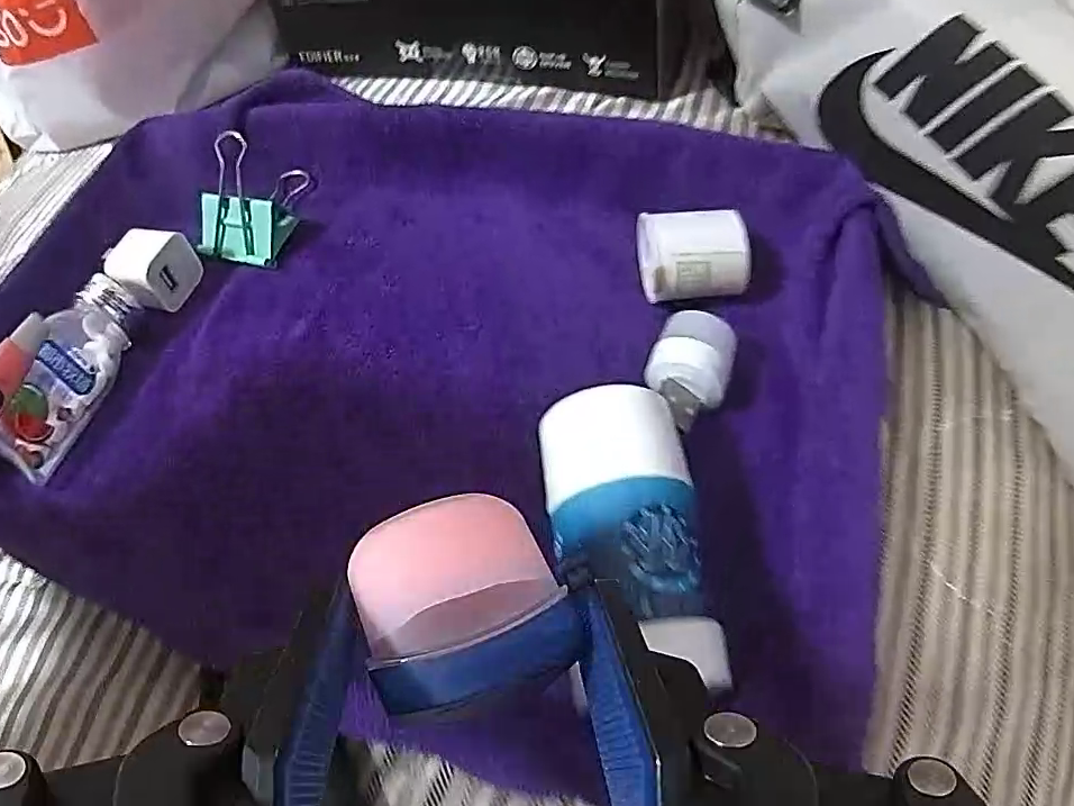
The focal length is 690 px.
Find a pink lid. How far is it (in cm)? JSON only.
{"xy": [449, 572], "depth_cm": 11.2}
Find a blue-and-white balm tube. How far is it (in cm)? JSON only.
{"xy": [611, 451], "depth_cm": 15.9}
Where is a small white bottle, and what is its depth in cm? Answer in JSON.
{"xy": [149, 268], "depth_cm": 24.6}
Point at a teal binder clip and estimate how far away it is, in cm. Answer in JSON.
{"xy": [243, 233], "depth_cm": 26.5}
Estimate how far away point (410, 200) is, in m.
0.271
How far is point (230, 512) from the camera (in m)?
0.209
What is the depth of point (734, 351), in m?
0.189
